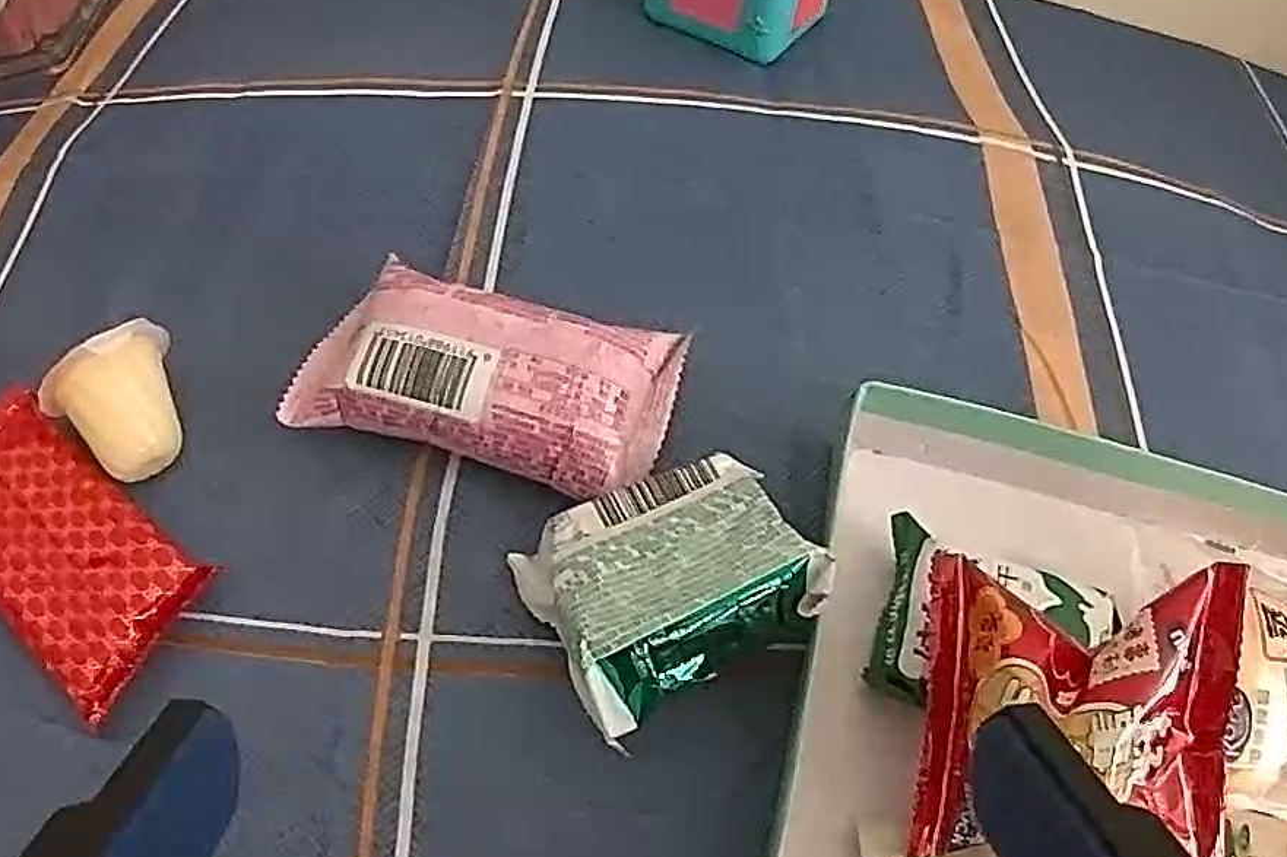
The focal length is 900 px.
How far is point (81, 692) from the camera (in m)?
0.21
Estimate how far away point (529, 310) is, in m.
0.25
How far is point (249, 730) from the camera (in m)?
0.22
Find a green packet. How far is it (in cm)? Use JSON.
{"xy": [678, 594], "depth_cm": 20.5}
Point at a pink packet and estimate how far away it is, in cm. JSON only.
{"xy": [503, 390], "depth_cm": 24.0}
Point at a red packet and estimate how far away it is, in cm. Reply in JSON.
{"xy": [57, 573], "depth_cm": 22.8}
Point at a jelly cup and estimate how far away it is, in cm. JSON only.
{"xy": [116, 419], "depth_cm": 23.8}
